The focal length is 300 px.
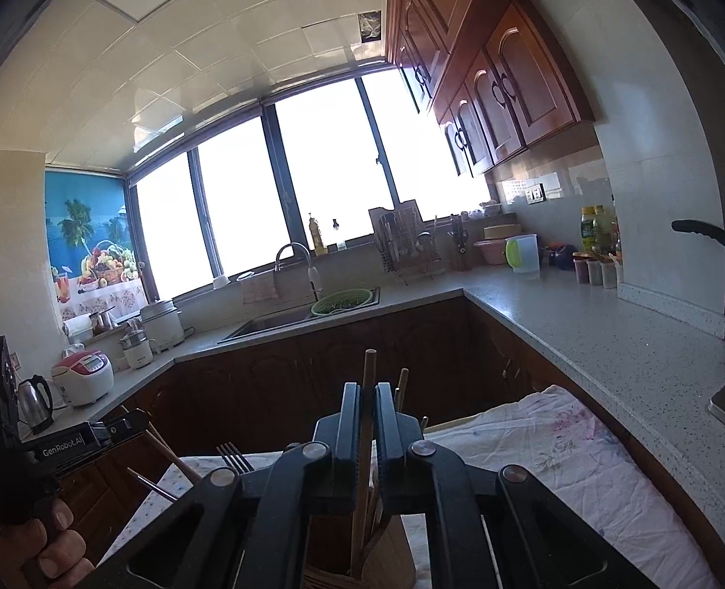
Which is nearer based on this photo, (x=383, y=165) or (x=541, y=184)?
(x=541, y=184)

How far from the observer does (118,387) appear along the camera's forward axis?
99.6 centimetres

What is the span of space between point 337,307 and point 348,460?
1342mm

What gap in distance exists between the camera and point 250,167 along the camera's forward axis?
6.104ft

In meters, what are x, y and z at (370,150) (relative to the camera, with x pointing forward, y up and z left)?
(1.794, 0.947, -0.050)

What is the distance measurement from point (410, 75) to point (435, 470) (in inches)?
74.56

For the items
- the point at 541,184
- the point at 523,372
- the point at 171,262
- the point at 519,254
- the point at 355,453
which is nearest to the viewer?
the point at 355,453

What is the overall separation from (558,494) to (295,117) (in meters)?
2.239

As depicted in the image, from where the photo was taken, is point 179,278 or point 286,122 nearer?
point 286,122

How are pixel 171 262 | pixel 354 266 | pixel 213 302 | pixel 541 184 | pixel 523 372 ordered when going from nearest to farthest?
1. pixel 523 372
2. pixel 541 184
3. pixel 354 266
4. pixel 213 302
5. pixel 171 262

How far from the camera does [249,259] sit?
77.72 inches

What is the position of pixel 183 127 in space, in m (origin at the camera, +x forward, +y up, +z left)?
(1.710, 1.302, 1.354)

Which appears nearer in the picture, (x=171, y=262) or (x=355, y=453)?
(x=355, y=453)

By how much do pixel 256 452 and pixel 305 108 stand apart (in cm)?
218.6

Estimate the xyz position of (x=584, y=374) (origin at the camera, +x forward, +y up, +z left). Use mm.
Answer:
(363, -118, -351)

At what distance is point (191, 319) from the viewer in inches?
73.41

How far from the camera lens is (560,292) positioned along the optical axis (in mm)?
761

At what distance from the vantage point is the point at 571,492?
0.737ft

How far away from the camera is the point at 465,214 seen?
163.8 cm

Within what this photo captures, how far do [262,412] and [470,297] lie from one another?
3.568 ft

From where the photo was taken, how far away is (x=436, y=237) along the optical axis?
1511 mm

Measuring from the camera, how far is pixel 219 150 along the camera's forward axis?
1.848 metres

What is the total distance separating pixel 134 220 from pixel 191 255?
69.5cm
